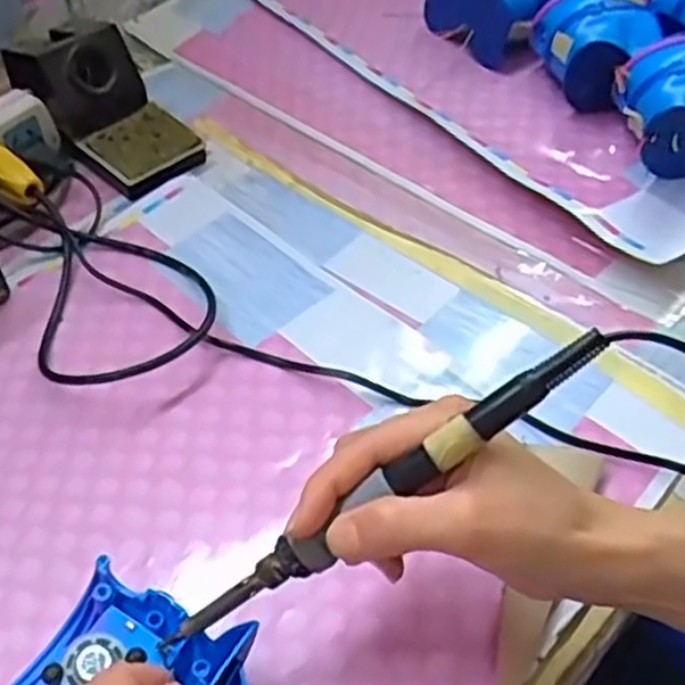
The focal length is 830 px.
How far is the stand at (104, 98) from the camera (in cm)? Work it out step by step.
Opposite edges: (49, 31), (162, 183)
Physical span across the line of sight ≈ 14.0 cm
Apparent span = √((162 − 49)² + (183 − 31)²) = 189 px
Depth = focal length × physical span ÷ apparent span = 830 × 14.0 ÷ 189 = 61.5 cm
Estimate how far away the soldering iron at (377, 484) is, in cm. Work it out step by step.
Opposite edges: (167, 647), (605, 335)
Physical span across the line of sight ≈ 20.7 cm
Apparent span = √((605 − 167)² + (647 − 335)²) = 538 px
Depth = focal length × physical span ÷ apparent span = 830 × 20.7 ÷ 538 = 31.9 cm
